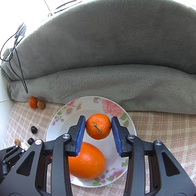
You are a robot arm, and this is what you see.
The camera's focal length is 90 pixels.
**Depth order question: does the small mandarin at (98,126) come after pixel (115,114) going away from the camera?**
No.

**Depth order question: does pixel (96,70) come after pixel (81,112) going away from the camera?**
No.

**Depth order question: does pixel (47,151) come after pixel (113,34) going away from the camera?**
No.

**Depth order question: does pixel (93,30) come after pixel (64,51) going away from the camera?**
No.

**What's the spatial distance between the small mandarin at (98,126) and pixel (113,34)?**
130 mm.

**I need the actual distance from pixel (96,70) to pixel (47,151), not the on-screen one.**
150 mm.

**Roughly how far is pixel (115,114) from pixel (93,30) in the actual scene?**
147 mm.

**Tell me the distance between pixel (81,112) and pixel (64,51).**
130 mm.

